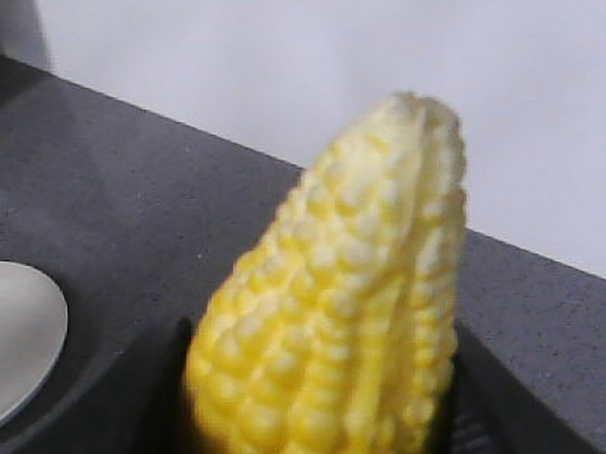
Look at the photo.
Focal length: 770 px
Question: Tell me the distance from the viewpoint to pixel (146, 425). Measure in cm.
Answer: 8.9

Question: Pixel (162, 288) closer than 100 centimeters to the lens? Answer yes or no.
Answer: Yes

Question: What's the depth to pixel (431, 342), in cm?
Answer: 9.9

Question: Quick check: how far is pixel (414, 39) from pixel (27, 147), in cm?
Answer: 51.4

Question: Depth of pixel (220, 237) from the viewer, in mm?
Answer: 768

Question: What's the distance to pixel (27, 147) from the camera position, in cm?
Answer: 93.4

